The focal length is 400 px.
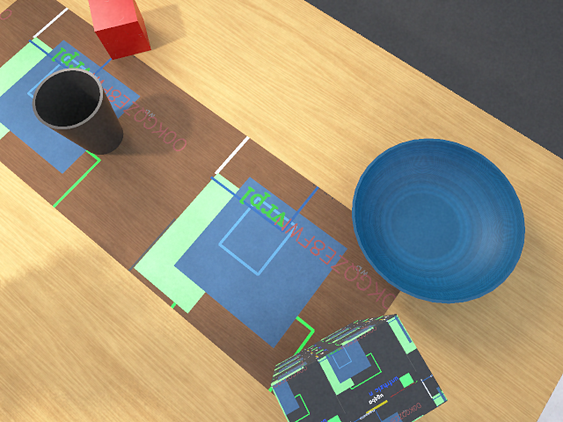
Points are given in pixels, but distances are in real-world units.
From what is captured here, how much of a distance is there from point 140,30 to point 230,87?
12.8 cm

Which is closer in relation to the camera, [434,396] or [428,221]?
[434,396]

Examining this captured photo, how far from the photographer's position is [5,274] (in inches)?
17.52

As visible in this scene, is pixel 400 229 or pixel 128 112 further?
pixel 128 112

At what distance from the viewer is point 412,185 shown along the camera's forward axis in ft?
1.53

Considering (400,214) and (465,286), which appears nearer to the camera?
(465,286)

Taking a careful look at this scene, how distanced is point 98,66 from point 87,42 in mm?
42

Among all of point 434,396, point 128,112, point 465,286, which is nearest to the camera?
point 434,396

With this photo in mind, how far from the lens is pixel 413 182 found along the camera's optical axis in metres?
0.47

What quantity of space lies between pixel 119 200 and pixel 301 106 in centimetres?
24.8

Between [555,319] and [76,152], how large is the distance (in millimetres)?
575

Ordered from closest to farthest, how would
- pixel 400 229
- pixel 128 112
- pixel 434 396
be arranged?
pixel 434 396, pixel 400 229, pixel 128 112

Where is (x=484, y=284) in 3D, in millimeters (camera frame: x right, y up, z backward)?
(205, -74, -406)

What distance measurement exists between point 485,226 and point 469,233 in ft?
0.06

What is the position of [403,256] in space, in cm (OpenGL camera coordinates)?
(13.5, -5.0, -44.3)

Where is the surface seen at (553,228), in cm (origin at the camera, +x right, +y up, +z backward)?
(31.0, -2.0, -45.7)

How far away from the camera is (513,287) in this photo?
438mm

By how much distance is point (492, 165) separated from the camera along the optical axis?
0.43 m

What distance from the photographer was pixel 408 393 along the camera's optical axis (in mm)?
253

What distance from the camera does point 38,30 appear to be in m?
0.54

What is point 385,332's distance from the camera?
26.4 centimetres

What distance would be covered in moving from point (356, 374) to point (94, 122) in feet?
1.15

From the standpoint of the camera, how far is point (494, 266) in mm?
416
